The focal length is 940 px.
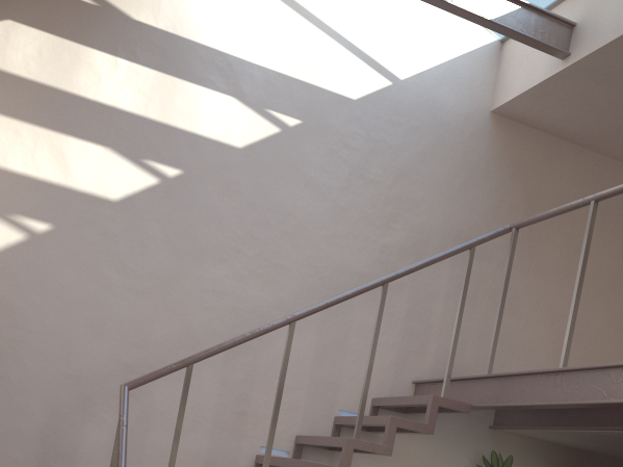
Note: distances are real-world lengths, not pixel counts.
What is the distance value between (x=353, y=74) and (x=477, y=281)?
5.45ft

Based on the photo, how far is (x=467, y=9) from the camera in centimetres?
625

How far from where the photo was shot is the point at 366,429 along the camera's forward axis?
653cm

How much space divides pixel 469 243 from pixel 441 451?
163 centimetres

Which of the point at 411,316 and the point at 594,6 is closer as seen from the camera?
the point at 594,6

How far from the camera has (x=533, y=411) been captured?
21.3ft

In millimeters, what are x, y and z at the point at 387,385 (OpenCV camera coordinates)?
(537, 1044, 6675)

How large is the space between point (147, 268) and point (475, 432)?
104 inches

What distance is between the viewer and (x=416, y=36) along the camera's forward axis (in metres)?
7.21

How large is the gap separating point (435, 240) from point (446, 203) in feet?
0.93

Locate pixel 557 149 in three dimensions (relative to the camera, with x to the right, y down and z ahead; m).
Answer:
(1.85, -0.60, 7.49)

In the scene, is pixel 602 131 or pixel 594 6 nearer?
pixel 594 6

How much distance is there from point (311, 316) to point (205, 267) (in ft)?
2.60

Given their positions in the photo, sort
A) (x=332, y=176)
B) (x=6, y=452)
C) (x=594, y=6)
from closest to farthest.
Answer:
(x=6, y=452)
(x=594, y=6)
(x=332, y=176)

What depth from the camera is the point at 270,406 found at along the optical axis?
6.35 metres

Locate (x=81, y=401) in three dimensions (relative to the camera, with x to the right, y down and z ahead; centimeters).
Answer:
(-145, 103, 593)

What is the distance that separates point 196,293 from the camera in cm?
631

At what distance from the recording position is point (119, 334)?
6093 millimetres

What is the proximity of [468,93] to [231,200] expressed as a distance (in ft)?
6.47

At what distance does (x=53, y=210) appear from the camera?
6.10m

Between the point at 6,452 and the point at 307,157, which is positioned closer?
the point at 6,452

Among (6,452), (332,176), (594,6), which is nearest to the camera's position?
(6,452)

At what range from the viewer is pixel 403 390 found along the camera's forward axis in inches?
264
